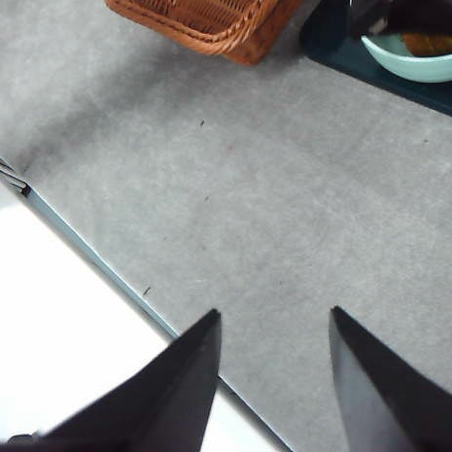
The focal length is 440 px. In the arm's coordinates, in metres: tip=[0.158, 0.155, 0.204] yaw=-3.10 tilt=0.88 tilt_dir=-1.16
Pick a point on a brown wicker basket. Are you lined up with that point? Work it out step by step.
Brown wicker basket: at (242, 34)
Spot straight below the gripper: (388, 376)
Error right in the picture ≈ -0.072 m
Error up in the picture ≈ 0.242 m
Picture right, in the arm's axes = (cos(yaw), sin(yaw)) = (cos(-3.10), sin(-3.10)) = (-0.999, -0.042)
Picture up, in the arm's axes = (-sin(yaw), cos(yaw)) = (0.042, -0.999)
Move = error right * picture right + error up * picture up = -0.072 * (-0.999, -0.042) + 0.242 * (0.042, -0.999) = (0.082, -0.239) m
Goal = tip + move = (0.158, 0.155) + (0.082, -0.239) = (0.240, -0.084) m
Length of the move = sqrt(0.082^2 + (-0.239)^2) = 0.253 m
Lined up (within 0.02 m)? 0.253 >= 0.02, so no
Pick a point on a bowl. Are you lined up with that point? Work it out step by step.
Bowl: at (450, 67)
Spot straight below the gripper: (388, 376)
Error right in the picture ≈ 0.067 m
Error up in the picture ≈ 0.181 m
Picture right, in the arm's axes = (cos(yaw), sin(yaw)) = (cos(-3.10), sin(-3.10)) = (-0.999, -0.042)
Picture up, in the arm's axes = (-sin(yaw), cos(yaw)) = (0.042, -0.999)
Move = error right * picture right + error up * picture up = 0.067 * (-0.999, -0.042) + 0.181 * (0.042, -0.999) = (-0.059, -0.184) m
Goal = tip + move = (0.158, 0.155) + (-0.059, -0.184) = (0.099, -0.029) m
Length of the move = sqrt((-0.059)^2 + (-0.184)^2) = 0.193 m
Lined up (within 0.02 m)? 0.193 >= 0.02, so no
